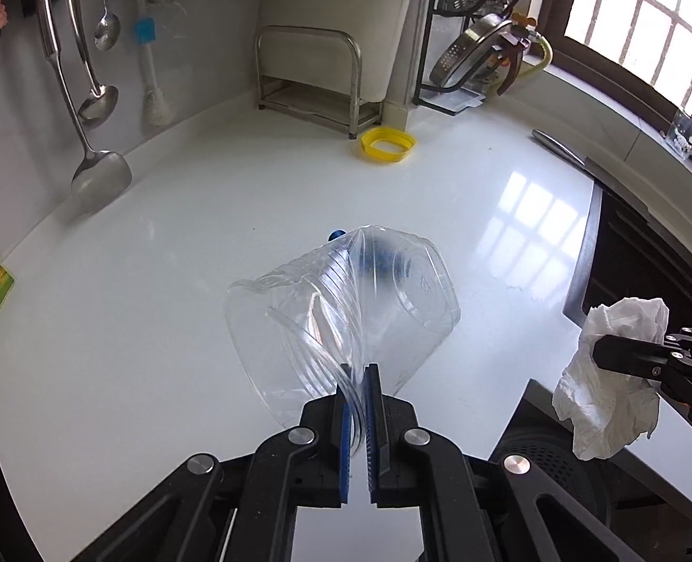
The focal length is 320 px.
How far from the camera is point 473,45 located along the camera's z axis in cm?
32.9

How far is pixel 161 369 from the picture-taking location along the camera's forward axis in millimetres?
242

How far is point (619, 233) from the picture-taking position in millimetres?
471

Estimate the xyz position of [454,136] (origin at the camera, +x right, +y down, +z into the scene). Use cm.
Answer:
(18.3, -25.0, 48.8)

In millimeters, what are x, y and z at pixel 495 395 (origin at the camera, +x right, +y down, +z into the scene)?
(127, 97, 240)

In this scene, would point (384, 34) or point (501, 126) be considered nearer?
point (384, 34)

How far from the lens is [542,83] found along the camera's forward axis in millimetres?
499

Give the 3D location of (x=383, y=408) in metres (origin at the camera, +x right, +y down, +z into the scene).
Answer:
(0.011, 0.038, 0.090)

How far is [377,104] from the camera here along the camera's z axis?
1.508 ft

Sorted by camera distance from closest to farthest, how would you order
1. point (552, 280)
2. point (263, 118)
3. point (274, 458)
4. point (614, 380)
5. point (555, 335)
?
1. point (274, 458)
2. point (614, 380)
3. point (555, 335)
4. point (552, 280)
5. point (263, 118)

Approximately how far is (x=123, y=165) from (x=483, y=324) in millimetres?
480

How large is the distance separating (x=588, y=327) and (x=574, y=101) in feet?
2.104

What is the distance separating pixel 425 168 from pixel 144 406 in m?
0.435

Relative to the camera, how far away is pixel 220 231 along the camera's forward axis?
337mm

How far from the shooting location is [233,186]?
38.3 centimetres

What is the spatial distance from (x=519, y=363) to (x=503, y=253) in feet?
0.436

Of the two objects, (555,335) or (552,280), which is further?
(552,280)

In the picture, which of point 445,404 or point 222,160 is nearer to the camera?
point 445,404

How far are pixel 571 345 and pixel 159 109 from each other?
615mm

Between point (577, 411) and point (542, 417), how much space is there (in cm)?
20.4

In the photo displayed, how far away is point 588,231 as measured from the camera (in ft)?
1.223

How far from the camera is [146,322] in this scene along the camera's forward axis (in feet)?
0.877

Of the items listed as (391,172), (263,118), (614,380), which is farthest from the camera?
(263,118)
